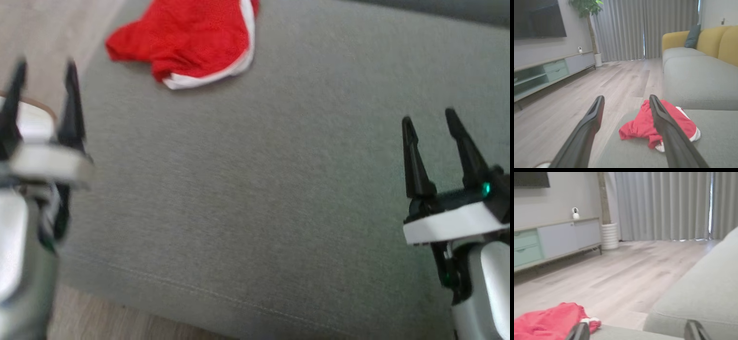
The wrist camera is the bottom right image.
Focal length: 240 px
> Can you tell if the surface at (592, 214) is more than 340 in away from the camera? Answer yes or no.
no
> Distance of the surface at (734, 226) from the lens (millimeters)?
3479 mm
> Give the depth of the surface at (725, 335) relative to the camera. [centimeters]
48.5 cm
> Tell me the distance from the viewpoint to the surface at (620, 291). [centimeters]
177.2 cm
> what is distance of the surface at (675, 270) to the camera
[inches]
85.9 in
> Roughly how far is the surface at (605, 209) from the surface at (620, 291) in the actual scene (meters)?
2.214 m
